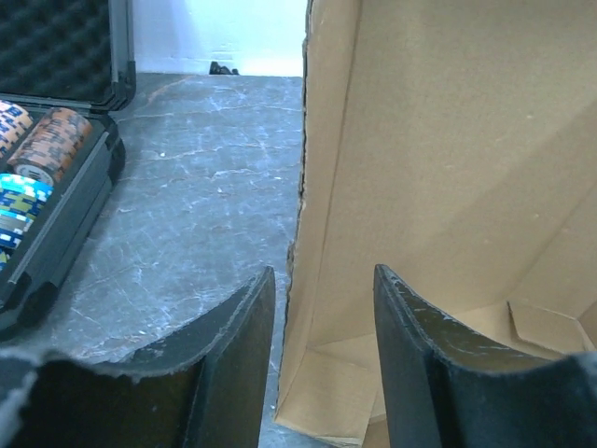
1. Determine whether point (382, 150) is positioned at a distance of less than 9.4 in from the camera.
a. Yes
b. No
a
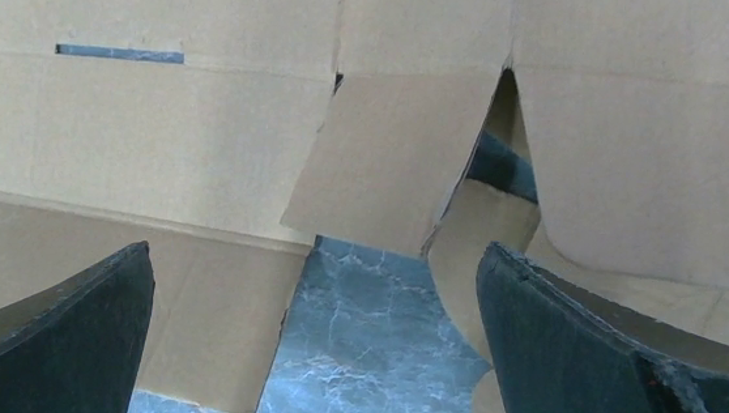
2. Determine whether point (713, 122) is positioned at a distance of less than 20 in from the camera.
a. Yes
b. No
a
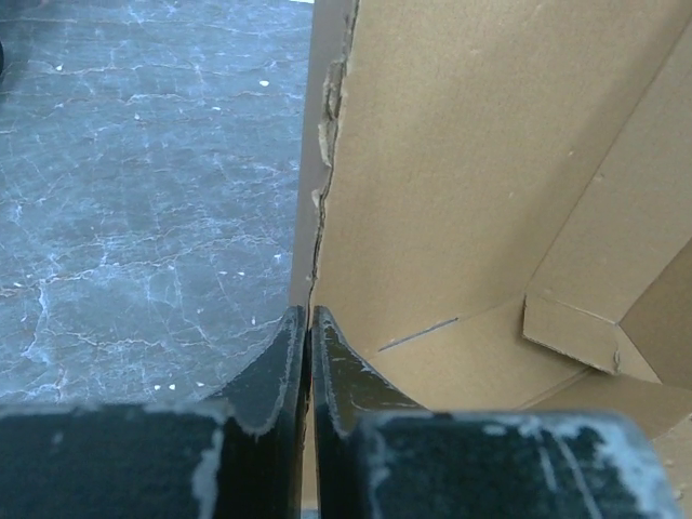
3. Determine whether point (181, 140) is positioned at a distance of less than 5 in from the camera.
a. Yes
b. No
b
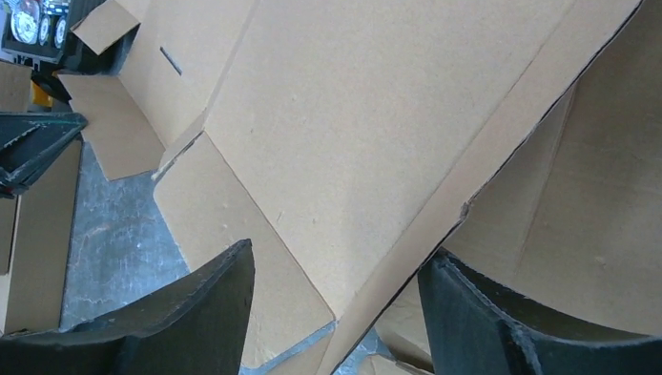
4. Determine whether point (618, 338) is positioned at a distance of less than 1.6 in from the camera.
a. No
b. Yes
a
